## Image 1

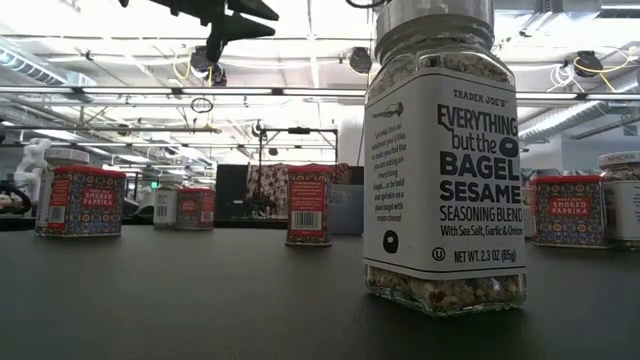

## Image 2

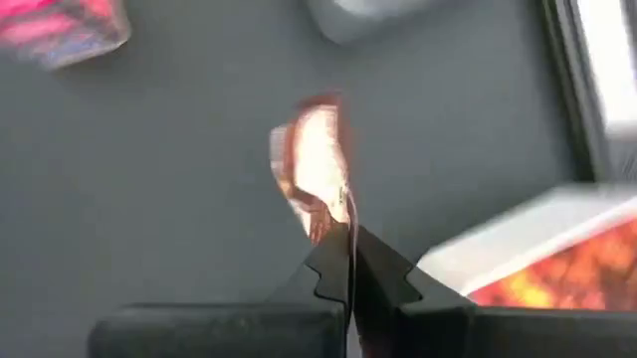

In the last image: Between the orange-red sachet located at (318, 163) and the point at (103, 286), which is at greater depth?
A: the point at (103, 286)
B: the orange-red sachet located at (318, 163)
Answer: A
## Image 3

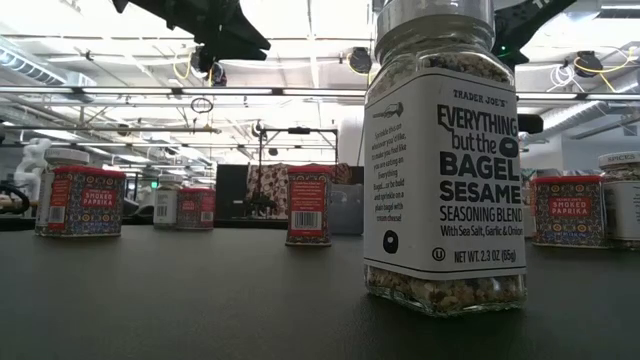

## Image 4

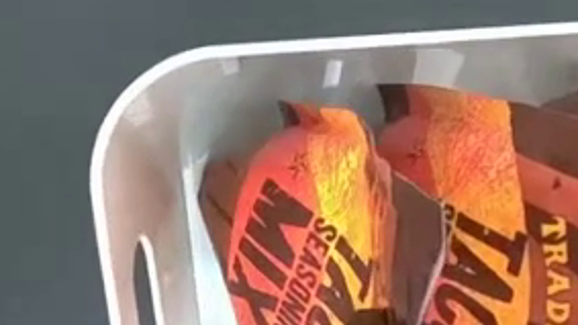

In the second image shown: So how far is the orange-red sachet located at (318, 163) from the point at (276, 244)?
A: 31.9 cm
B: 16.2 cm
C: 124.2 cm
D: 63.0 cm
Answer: B
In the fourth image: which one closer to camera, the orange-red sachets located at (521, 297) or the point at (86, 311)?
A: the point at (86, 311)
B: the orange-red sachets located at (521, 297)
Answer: B
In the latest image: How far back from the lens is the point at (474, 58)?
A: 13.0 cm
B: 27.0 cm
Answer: A
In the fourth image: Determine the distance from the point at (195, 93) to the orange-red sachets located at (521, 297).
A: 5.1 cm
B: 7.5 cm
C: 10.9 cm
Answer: B
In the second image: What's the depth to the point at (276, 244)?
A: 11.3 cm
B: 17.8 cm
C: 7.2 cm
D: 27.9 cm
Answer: D
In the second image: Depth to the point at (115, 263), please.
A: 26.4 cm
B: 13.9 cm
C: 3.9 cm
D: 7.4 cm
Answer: A
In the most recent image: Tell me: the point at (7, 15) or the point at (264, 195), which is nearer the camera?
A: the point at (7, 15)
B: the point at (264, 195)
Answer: B
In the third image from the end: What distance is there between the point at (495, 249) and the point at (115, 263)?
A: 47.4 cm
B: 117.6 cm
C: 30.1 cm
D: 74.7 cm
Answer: C
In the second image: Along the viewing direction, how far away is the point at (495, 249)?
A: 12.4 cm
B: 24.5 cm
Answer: B
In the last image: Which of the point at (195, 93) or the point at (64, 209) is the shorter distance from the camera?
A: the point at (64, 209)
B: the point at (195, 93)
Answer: B
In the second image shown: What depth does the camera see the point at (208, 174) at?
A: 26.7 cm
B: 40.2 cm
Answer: A
